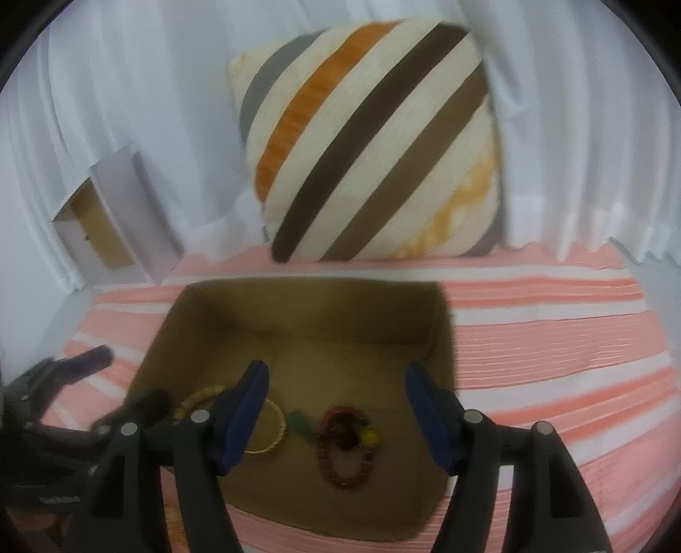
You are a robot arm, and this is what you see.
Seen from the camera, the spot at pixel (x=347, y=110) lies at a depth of 26.9cm.
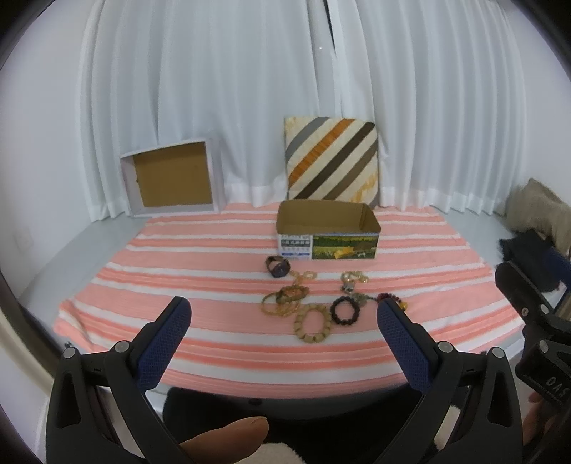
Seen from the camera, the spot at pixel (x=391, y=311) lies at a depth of 9.0cm.
